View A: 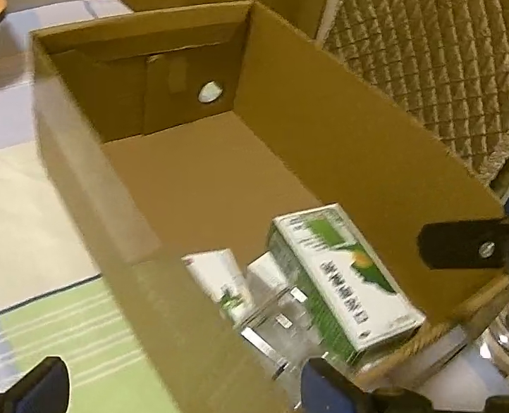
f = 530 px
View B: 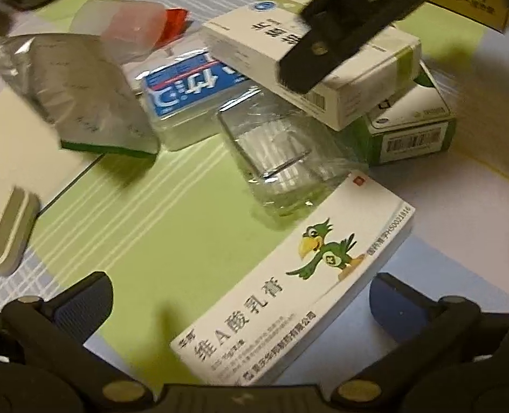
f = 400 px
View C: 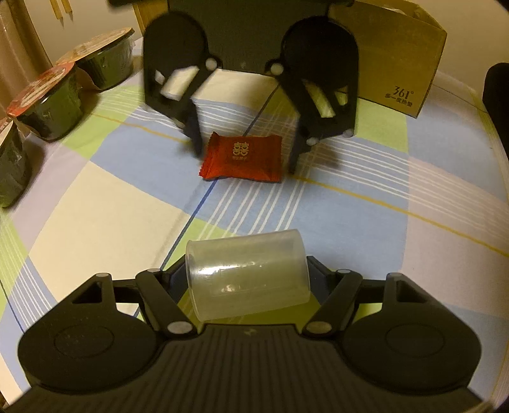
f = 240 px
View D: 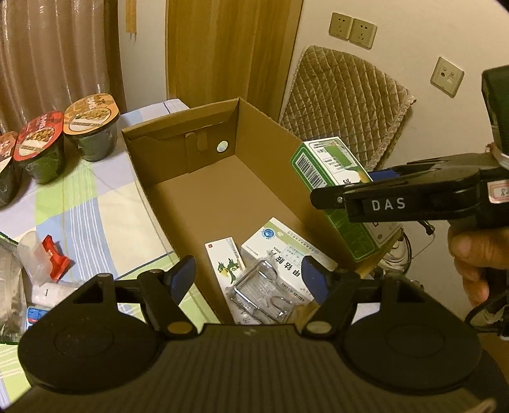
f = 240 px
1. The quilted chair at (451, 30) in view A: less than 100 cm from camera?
Yes.
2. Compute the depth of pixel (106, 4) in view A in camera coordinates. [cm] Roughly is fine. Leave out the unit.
66
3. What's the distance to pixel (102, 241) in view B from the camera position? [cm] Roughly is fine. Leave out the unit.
22
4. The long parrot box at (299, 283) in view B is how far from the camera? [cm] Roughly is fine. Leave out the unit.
17
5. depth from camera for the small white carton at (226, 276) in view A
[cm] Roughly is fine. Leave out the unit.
34
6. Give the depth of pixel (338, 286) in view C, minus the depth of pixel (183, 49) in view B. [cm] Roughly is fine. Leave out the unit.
-19
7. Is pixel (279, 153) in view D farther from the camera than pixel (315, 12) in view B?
Yes.
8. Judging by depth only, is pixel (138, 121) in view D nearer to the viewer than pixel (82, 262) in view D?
No.
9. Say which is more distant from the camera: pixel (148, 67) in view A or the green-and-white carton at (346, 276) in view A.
pixel (148, 67) in view A
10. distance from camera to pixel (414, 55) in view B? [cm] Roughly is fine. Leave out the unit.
19
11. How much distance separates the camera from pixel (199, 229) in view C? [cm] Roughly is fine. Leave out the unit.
18
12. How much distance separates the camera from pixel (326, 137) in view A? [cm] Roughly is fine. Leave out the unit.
42
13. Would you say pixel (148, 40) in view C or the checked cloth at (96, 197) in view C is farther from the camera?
checked cloth at (96, 197) in view C
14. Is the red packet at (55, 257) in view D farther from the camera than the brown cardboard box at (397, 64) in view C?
Yes.
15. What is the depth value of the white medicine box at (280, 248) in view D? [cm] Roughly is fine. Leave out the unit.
30
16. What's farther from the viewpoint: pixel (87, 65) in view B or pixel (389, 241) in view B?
pixel (87, 65) in view B
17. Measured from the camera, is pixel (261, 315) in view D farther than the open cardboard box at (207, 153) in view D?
No.
